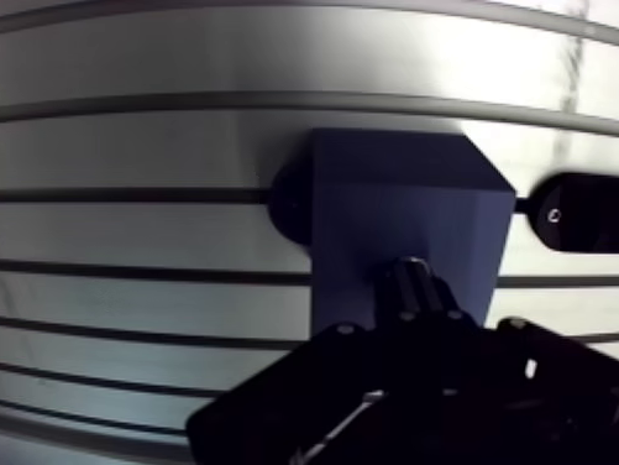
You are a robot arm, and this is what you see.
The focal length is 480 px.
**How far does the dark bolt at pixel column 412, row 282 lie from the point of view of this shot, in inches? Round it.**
6 in

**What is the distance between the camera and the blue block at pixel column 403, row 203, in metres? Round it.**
0.16 m

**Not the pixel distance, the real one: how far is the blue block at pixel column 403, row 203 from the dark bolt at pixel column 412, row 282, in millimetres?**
28 mm

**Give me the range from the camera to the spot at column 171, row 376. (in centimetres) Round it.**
31 cm

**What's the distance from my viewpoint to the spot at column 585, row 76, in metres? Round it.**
0.20 m

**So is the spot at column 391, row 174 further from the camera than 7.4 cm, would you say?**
yes

